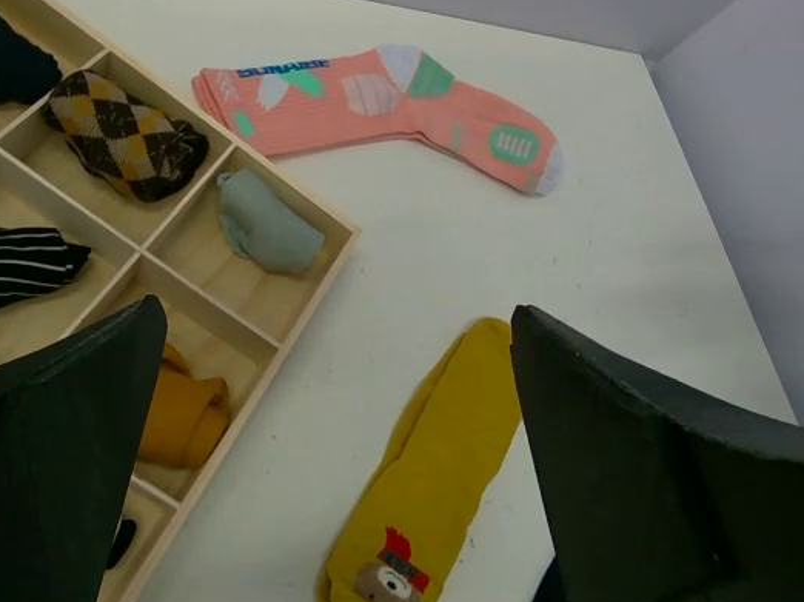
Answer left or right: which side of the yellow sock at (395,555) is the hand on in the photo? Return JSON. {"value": "left"}
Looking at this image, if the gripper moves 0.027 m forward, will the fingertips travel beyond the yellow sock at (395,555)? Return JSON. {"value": true}
